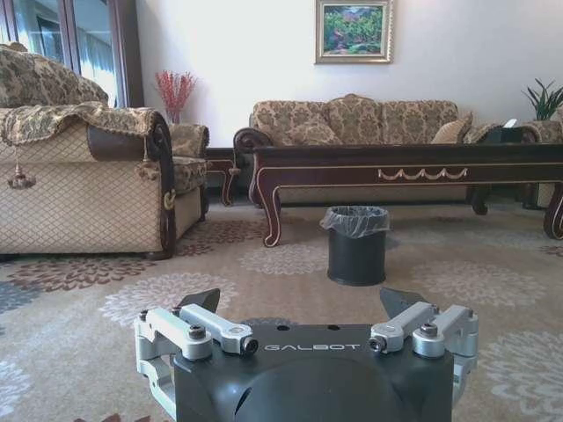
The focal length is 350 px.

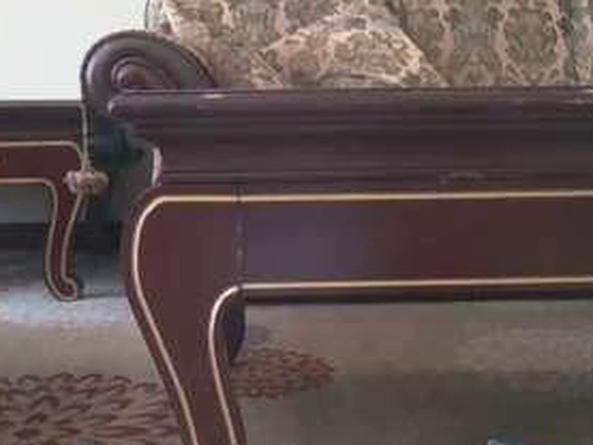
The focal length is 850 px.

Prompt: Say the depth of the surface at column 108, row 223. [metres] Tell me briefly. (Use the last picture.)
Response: About 2.65 metres.

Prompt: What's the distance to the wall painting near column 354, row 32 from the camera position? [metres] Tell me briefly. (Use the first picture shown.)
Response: 3.51 metres, roughly.

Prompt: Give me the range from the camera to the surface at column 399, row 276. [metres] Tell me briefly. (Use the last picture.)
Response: It's roughly 0.88 metres from the lens.

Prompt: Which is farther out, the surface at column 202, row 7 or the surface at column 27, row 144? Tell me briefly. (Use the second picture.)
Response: the surface at column 202, row 7

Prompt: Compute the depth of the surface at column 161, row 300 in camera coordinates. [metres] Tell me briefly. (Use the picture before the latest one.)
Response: It's about 1.17 metres away.

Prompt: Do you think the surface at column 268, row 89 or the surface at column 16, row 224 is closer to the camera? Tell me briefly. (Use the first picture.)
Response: It's the surface at column 16, row 224.

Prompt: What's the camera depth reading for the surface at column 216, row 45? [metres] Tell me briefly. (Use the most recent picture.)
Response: The camera is 2.10 metres from the surface at column 216, row 45.

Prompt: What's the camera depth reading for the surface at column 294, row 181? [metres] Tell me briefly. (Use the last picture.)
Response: Its depth is about 0.85 metres.

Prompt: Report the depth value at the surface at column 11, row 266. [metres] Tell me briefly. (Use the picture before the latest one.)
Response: 1.49 metres.

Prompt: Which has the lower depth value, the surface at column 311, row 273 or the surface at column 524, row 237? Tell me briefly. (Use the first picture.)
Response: It's the surface at column 311, row 273.

